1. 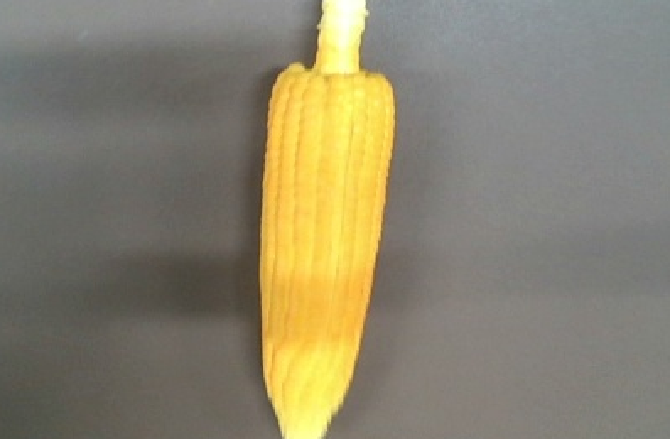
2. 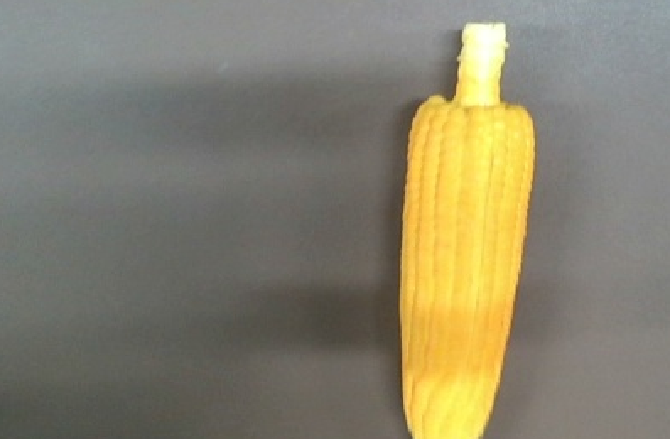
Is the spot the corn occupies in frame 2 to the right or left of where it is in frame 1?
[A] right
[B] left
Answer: A
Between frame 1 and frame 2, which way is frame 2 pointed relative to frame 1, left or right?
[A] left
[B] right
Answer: A
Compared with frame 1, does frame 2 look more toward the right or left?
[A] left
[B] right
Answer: A
